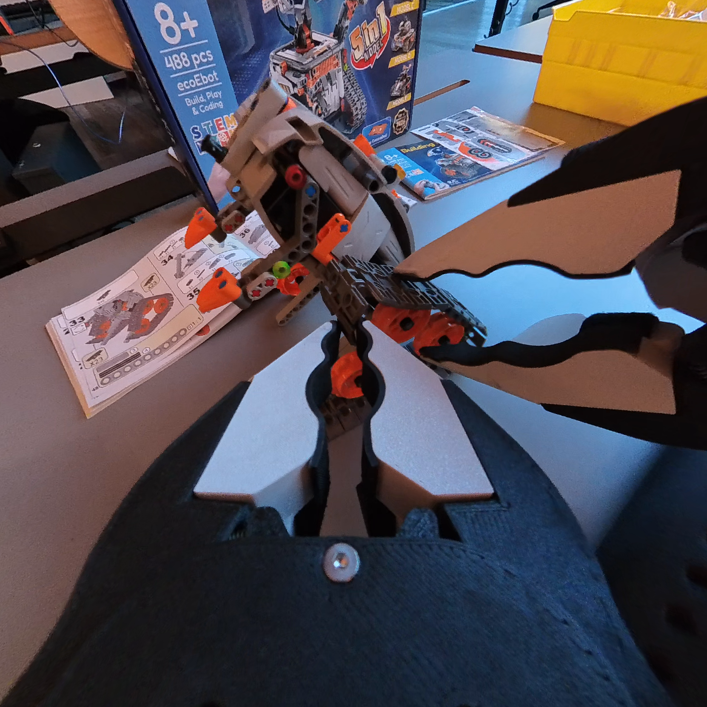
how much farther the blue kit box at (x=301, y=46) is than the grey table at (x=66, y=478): 10.0 centimetres
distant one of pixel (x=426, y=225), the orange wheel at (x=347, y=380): Pixel (x=426, y=225)
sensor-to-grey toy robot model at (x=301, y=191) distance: 12.2 centimetres
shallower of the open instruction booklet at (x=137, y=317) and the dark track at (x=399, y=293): The dark track
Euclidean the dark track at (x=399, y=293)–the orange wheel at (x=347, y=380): 6.2 centimetres
